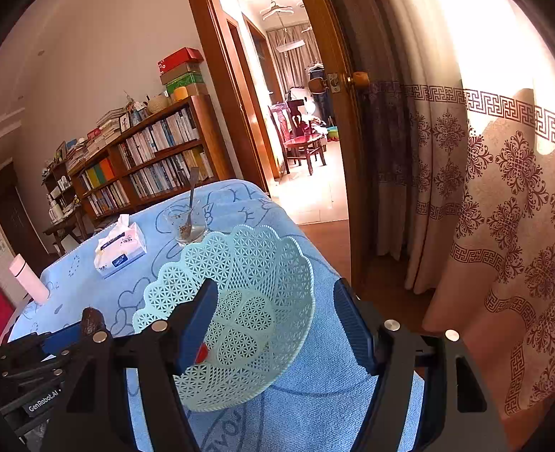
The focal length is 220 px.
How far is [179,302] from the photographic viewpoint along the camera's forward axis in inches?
9.97

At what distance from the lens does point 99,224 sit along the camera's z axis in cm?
167.8

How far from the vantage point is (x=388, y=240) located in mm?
1036

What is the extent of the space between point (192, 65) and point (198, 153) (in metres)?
0.570

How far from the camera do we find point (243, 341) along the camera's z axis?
20.4 centimetres

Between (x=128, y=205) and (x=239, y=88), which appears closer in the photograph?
(x=239, y=88)

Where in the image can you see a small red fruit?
[202,352]

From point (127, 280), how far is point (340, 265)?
117.1 cm

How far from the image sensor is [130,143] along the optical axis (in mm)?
1226

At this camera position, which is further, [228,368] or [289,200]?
[289,200]

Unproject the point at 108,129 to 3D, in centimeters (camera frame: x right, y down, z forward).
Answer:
(-119.0, -68.3, 109.3)

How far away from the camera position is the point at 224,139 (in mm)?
1320

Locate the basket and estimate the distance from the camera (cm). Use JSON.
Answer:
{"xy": [269, 257], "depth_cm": 25.2}

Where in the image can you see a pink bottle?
(28,278)

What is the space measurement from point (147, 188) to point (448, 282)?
181.1 centimetres

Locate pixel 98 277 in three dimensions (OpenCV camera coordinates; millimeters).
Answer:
(-404, 117, 365)

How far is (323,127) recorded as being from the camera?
3.325 metres

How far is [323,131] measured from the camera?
3.057m

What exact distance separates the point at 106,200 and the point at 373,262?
7.092 feet

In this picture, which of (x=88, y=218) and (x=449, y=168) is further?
(x=88, y=218)
